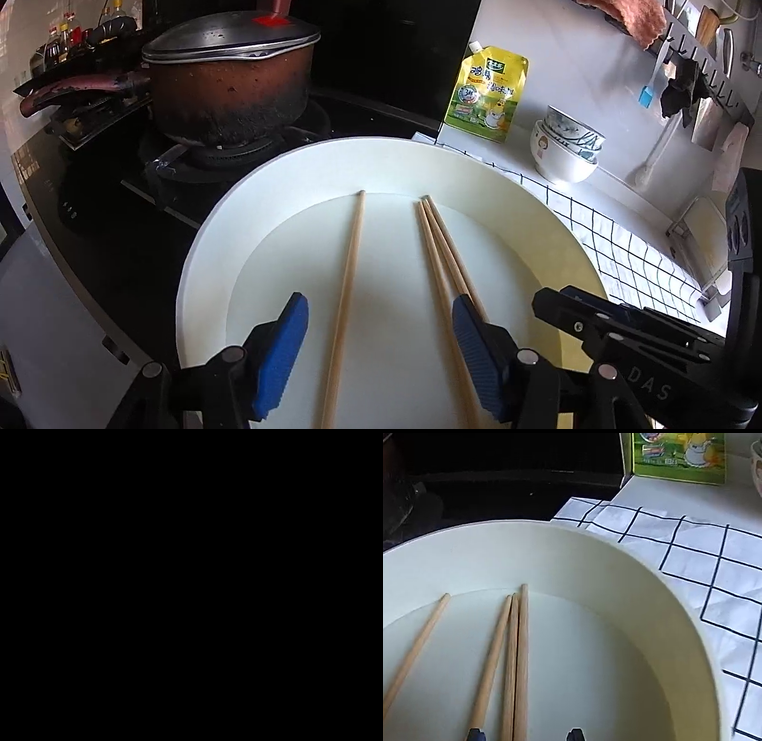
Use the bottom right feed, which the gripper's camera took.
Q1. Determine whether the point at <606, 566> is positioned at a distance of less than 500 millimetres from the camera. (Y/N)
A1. Y.

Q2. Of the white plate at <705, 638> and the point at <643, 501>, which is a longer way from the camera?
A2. The point at <643, 501>.

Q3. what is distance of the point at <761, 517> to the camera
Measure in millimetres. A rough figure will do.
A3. 373 millimetres.

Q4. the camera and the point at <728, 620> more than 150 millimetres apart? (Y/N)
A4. Y.

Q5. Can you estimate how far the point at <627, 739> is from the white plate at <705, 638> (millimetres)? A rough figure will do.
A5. 72 millimetres.

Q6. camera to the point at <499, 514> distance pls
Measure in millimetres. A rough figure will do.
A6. 447 millimetres.

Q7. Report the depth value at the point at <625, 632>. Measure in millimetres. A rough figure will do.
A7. 224 millimetres.

